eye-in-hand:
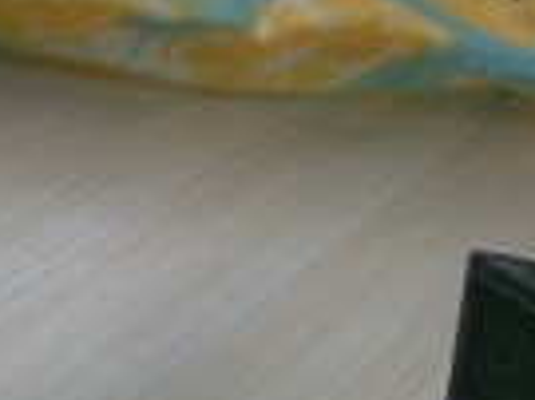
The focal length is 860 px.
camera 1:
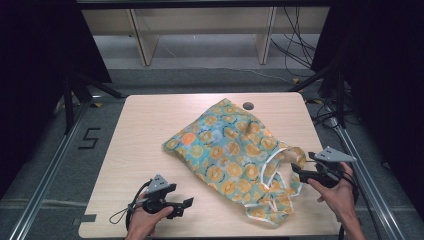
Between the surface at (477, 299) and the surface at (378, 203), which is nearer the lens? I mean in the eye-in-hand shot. The surface at (477, 299)
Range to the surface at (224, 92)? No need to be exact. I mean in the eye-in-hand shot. Roughly 204 millimeters
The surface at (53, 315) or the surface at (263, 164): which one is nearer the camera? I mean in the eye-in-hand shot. The surface at (53, 315)
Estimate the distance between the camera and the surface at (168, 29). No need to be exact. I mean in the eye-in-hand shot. Roughly 164 millimeters
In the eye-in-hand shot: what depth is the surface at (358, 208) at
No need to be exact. Roughly 200 millimeters
